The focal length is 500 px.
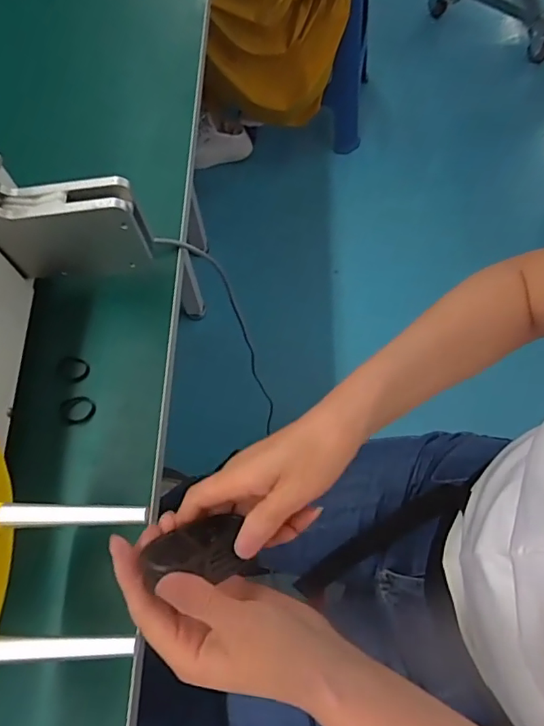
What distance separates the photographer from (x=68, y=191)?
0.39 metres

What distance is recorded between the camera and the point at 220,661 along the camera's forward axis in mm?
270

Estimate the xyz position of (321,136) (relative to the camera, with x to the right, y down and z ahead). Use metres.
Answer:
(0.137, -0.631, 1.396)

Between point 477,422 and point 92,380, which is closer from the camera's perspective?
point 92,380

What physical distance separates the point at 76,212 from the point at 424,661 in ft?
1.60

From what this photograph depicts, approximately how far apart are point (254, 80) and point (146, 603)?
47.27 inches

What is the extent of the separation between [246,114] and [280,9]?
25.8 centimetres

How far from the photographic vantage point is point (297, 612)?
297 mm

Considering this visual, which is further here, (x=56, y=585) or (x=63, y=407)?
(x=63, y=407)

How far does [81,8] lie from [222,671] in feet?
2.85

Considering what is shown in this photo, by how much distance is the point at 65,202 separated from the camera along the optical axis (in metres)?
0.39

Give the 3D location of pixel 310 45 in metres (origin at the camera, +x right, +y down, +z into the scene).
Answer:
(0.088, -0.730, 1.154)

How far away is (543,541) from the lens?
0.29 metres

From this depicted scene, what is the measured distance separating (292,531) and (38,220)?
0.30 metres

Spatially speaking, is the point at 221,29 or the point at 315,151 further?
the point at 315,151

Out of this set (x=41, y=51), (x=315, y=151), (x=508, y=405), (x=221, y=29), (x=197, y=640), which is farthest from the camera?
(x=315, y=151)

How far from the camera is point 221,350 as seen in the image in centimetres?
138.4

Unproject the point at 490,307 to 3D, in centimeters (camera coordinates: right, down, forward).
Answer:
(16.6, -4.2, 38.2)

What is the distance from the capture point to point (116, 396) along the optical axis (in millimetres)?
448

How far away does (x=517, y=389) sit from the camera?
0.57m

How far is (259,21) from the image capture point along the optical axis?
1062 millimetres

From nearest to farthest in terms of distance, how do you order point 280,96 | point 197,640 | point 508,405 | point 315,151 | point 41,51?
point 197,640, point 508,405, point 41,51, point 280,96, point 315,151

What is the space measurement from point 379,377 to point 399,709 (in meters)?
0.20
